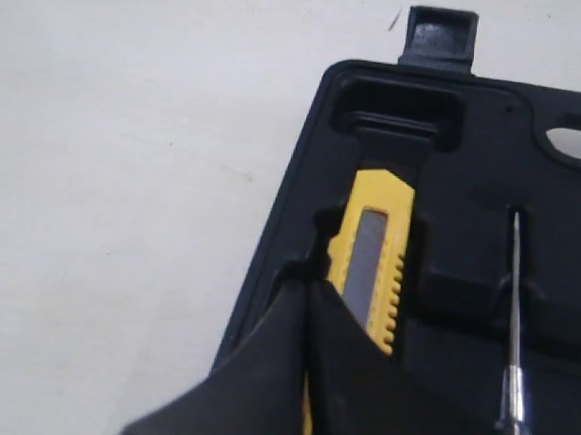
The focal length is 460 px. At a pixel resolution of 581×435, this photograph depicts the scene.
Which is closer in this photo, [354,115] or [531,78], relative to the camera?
[354,115]

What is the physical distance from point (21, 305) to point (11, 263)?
22 mm

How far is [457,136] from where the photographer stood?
17.5cm

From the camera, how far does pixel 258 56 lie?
26.5cm

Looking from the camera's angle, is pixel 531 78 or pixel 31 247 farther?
pixel 531 78

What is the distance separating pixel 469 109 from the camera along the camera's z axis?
0.575 ft

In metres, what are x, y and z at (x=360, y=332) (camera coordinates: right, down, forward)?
(0.014, 0.022, 0.090)

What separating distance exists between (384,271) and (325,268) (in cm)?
1.9

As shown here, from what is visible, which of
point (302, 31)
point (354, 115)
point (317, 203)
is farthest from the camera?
point (302, 31)

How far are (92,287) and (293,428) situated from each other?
151 millimetres

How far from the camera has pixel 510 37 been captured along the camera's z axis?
265 millimetres

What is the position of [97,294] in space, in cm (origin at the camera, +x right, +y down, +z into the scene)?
(-7.6, 3.0, 18.4)

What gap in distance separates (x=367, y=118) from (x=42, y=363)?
0.156 m

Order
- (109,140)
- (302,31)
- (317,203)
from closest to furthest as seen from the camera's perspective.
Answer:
(317,203)
(109,140)
(302,31)

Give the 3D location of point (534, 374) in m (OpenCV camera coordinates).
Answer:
(0.079, 0.051, 0.152)

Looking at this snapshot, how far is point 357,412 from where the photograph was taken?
0.062 m

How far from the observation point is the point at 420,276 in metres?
0.144

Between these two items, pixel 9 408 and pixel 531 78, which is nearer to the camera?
pixel 9 408

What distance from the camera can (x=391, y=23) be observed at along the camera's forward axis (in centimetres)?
27.5

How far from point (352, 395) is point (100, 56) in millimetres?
273

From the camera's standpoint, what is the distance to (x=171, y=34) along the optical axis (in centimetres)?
28.7

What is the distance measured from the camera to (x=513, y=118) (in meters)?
0.171

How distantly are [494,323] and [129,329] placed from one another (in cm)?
12.7
